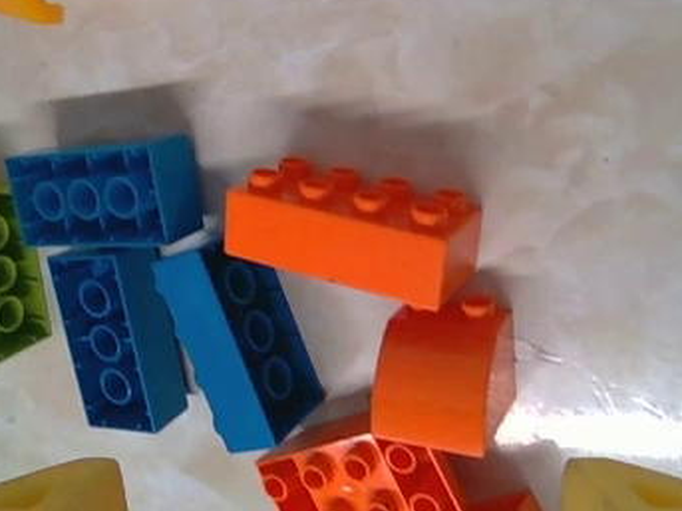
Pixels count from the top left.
- Camera-to-orange legos seen at 352,233 range, in centimetres?
- 20.0 centimeters
- How far back from the lens is the point at 595,472, in centimetres?
- 8.5 centimeters
- what is distance of the point at 10,112 to the camera
Answer in centimetres.
- 28.5 centimeters
- How far away from the viewer does the point at 563,120 sit, in centimetres?
- 19.9 centimeters
- How far back from the lens is the point at 162,160, in centimetres?
- 23.7 centimeters
- Say the depth of the point at 34,42. Answer in centimetres.
- 26.9 centimeters
